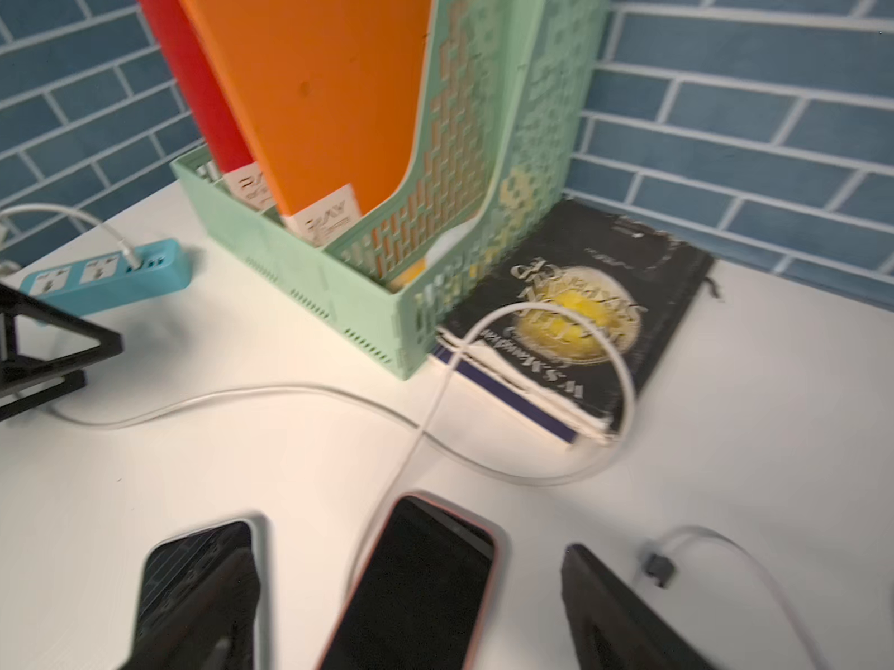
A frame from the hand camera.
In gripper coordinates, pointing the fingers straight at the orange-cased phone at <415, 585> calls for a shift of 0.9 cm right and 12.8 cm down.
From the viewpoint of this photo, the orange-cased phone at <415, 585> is 22.0 cm away.
